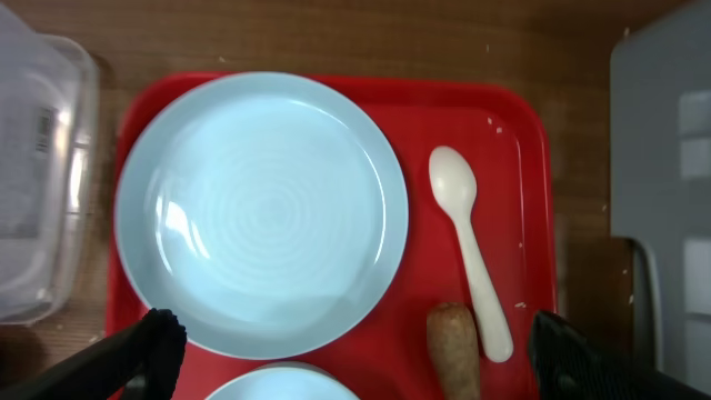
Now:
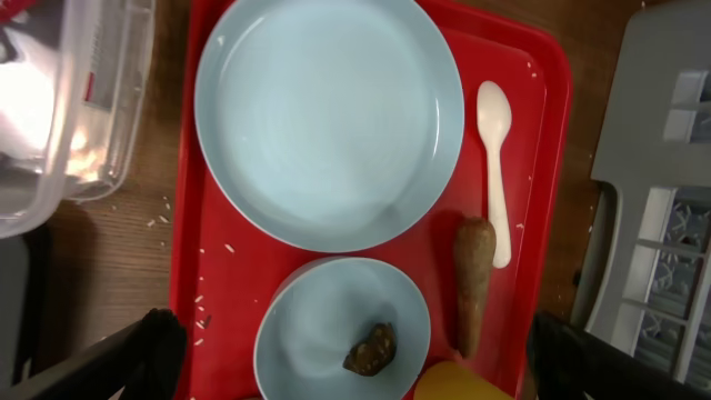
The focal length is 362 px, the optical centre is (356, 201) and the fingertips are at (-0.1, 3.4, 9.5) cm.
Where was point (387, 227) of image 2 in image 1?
[336, 323]
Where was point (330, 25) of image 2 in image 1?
[255, 126]
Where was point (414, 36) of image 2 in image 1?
[342, 122]
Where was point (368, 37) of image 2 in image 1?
[296, 131]
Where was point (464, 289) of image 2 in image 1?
[448, 395]
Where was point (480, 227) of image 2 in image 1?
[448, 315]
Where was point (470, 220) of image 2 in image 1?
[440, 306]
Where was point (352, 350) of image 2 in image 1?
out of view
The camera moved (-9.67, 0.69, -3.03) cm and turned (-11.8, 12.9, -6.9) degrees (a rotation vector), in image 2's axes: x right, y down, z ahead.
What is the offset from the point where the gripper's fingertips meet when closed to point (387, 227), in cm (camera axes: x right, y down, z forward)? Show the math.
Same point in image 1: (336, 323)
Lens distortion: small
Without the rotation = (336, 323) rotated by (11.8, -12.9, 6.9) degrees = (244, 239)
Disparity in x = 244 - 387 = -143 px
Pixels from centre = 244 - 356 = -112 px
Depth = (focal length · move right - pixels from centre · move ahead) / disparity = (362 · (-9.67) - (-112) · (-3.03)) / (-143) = (-3500.54 - 339.36) / (-143) = -3839.9 / (-143) = 26.9 cm
Right of the camera = (x - centre x) · depth / focal length = (387 - 356) · 26.9 / 362 = 2.3 cm
Down from the camera = (y - centre y) · depth / focal length = (227 - 201) · 26.9 / 362 = 1.9 cm
Offset = (right, down, depth) - fingertips = (2.3, 1.9, 26.9) - (-0.1, 3.4, 9.5) = (2.4, -1.5, 17.4) cm
Between the fingers? no
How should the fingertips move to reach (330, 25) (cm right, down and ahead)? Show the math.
Same point in image 1: (255, 126)
Lens distortion: small
Without the rotation = (255, 126) rotated by (11.8, -12.9, 6.9) degrees = (164, 12)
Disparity in x = 164 - 330 = -166 px
Pixels from centre = 164 - 356 = -192 px
Depth = (focal length · move right - pixels from centre · move ahead) / disparity = (362 · (-9.67) - (-192) · (-3.03)) / (-166) = (-3500.54 - 581.76) / (-166) = -4082.3 / (-166) = 24.6 cm
Right of the camera ≈ -1.7 cm
Down from the camera ≈ -12.1 cm
Offset = (right, down, depth) - fingertips = (-1.7, -12.1, 24.6) - (-0.1, 3.4, 9.5) = (-1.6, -15.5, 15.1) cm
Between the fingers? no
